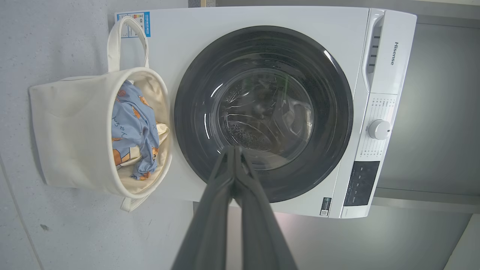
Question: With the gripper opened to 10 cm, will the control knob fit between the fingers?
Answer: yes

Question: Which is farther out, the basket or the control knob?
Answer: Looks like the control knob.

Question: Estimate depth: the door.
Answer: I'd say 56.4 cm.

